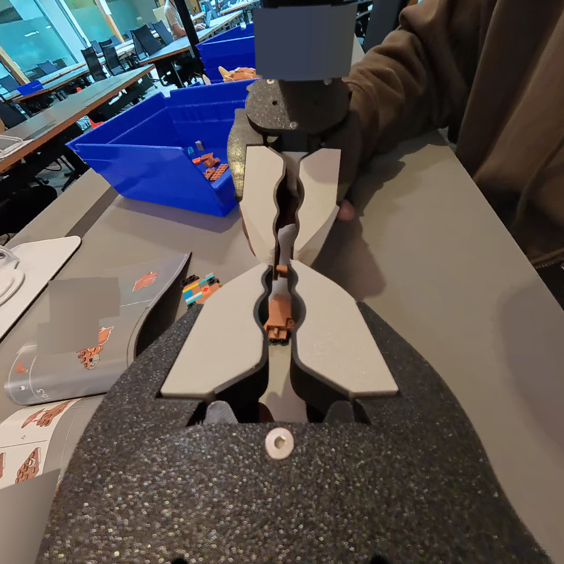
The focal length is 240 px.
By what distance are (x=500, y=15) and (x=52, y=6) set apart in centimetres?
774.5

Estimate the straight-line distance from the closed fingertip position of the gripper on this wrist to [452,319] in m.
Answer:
0.14

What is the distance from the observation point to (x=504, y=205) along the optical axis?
0.780ft

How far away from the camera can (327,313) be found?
0.296 feet

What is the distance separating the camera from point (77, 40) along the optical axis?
4.63m

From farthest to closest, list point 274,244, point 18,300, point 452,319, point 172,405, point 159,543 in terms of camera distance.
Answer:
point 18,300, point 452,319, point 274,244, point 172,405, point 159,543

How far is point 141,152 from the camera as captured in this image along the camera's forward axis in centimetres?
29.0

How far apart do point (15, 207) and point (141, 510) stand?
7.619ft

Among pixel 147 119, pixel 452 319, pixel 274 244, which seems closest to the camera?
pixel 274 244

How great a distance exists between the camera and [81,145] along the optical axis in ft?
1.14

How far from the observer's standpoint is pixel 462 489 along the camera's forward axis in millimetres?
46

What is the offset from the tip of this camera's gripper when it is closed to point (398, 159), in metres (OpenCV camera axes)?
(0.161, -0.160, 0.183)

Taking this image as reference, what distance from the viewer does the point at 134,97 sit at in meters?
2.34

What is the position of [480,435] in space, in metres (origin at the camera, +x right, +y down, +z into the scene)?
(0.117, 0.091, 0.140)

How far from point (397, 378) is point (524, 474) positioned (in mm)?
138

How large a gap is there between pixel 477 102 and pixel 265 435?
36.5cm

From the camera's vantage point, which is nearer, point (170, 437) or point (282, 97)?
point (170, 437)

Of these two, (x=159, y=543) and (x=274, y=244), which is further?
(x=274, y=244)

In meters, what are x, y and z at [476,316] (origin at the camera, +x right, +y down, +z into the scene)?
(0.149, 0.026, 0.181)

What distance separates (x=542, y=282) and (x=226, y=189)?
321 mm

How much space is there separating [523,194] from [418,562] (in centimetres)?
27.3

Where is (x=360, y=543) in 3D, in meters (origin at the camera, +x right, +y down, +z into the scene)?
(0.013, 0.042, 0.038)

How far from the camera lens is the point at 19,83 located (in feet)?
14.26

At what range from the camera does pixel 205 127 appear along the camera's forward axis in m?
0.46

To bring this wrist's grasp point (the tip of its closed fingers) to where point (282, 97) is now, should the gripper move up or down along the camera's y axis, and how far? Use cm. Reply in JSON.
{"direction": "up", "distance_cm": 11.8}

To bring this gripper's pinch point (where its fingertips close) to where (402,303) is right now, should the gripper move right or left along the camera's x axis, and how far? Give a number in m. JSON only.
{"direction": "right", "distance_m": 0.103}

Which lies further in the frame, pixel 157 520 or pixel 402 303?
pixel 402 303
